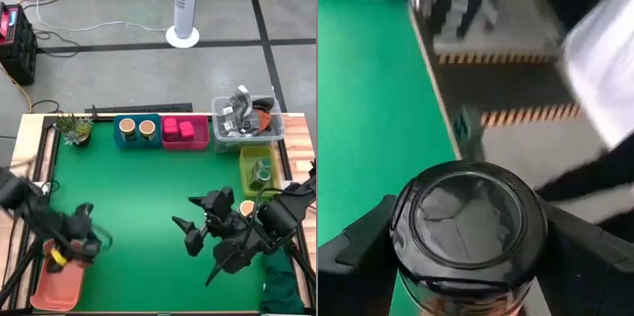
Please report the distance between the lens and the point at column 410, row 70. 497 mm.
need distance the point at column 444, row 37 to the spice jar seen at column 467, row 230 2096 mm.
Find how much deeper the point at column 444, row 37 is than the point at column 438, row 200 in this image. 1892 mm.
Is the spice jar seen at column 467, row 230 set back farther from the camera than the point at column 322, row 190? No.
Judging from the image, how far is the point at column 582, row 22 from the point at column 438, row 200? 2596 mm.
I'd like the distance from the camera to the point at column 393, row 256. 78 mm.
